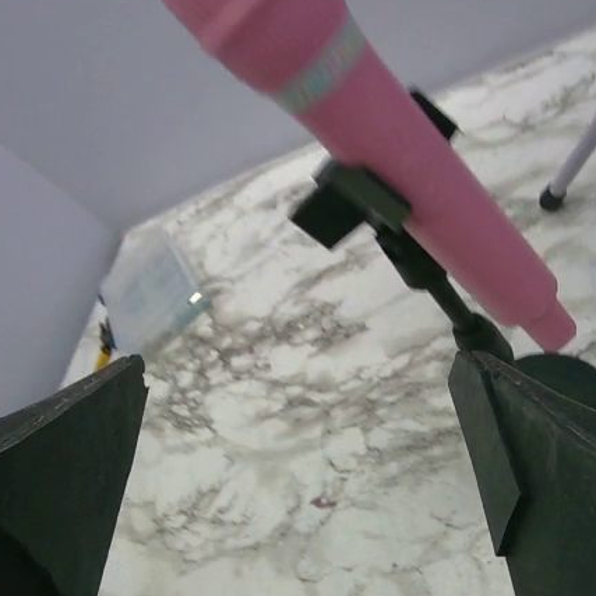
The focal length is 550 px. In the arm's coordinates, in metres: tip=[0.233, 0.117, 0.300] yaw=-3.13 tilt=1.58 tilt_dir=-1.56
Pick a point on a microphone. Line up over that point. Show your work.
Microphone: pixel (391, 141)
Going straight down, the gripper lands at: (578, 584)
Gap right in the image ≈ 0.035 m (measured parallel to the ground, though from here the point appears left of the landing spot)
Gap up in the image ≈ 0.075 m
Image right, in the arm's axes = (cos(yaw), sin(yaw)) = (cos(-3.13), sin(-3.13)) = (-1.000, -0.012)
Image up, in the arm's axes = (-sin(yaw), cos(yaw)) = (0.012, -1.000)
Move = gap right · image right + gap up · image up = 0.035 · (-1.000, -0.012) + 0.075 · (0.012, -1.000) = (-0.034, -0.075) m
New position = tip + move = (0.233, 0.117) + (-0.034, -0.075) = (0.199, 0.042) m
Length of the move = √((-0.034)² + (-0.075)²) = 0.082 m
Lined up already (within 0.02 m)? 0.082 ≥ 0.02, so no
